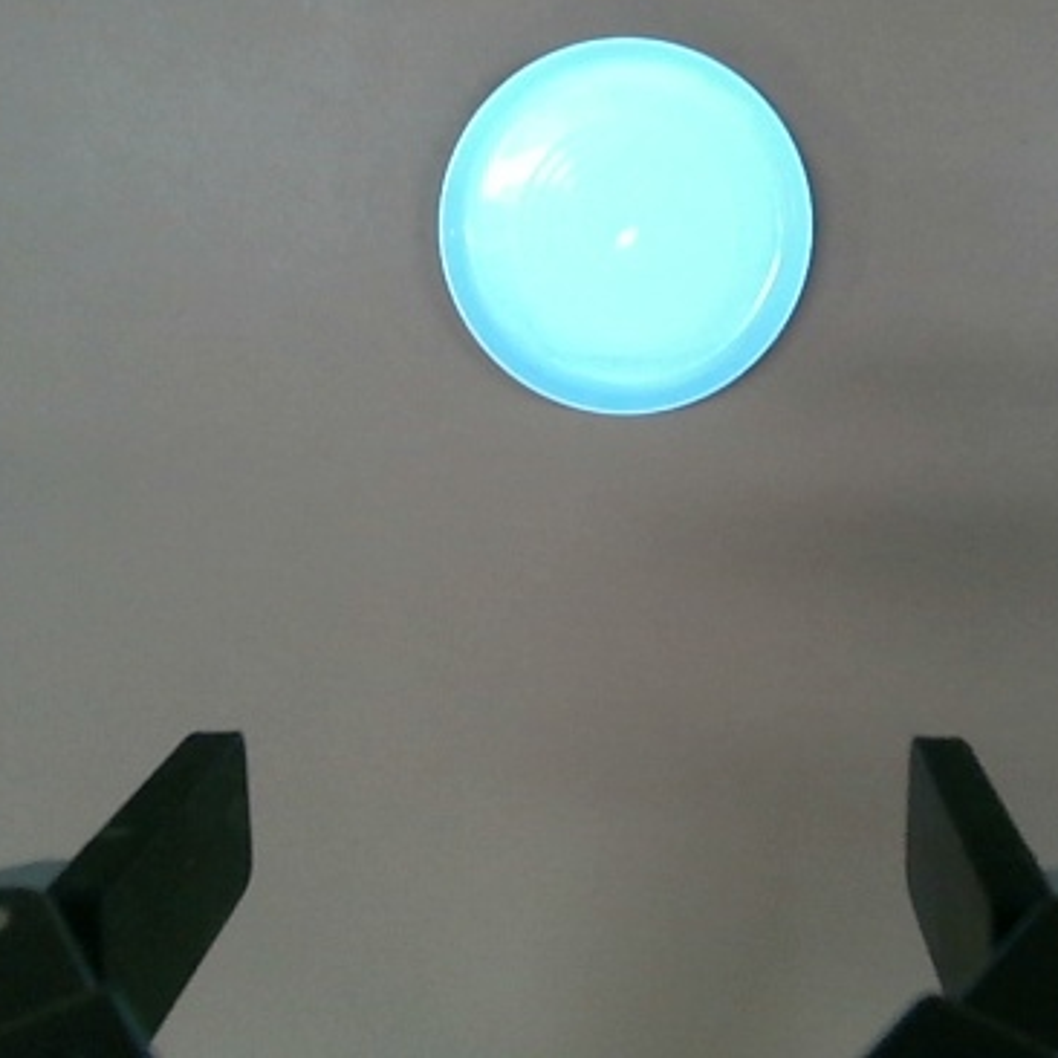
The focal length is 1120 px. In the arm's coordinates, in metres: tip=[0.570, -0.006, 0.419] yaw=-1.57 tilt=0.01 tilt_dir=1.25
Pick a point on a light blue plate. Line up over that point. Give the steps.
Light blue plate: pixel (622, 198)
Going straight down, the gripper lands at: (635, 426)
Offset right in the picture ≈ -0.003 m
Offset up in the picture ≈ 0.117 m
Picture right, in the arm's axes = (cos(yaw), sin(yaw)) = (cos(-1.57), sin(-1.57)) = (0.001, -1.000)
Picture up, in the arm's axes = (-sin(yaw), cos(yaw)) = (1.000, 0.001)
Move = offset right × picture right + offset up × picture up = -0.003 × (0.001, -1.000) + 0.117 × (1.000, 0.001) = (0.117, 0.003) m
New position = tip + move = (0.570, -0.006) + (0.117, 0.003) = (0.687, -0.003) m
Length of the move = √(0.117² + 0.003²) = 0.117 m
Already lined up (within 0.02 m)? 0.117 ≥ 0.02, so no
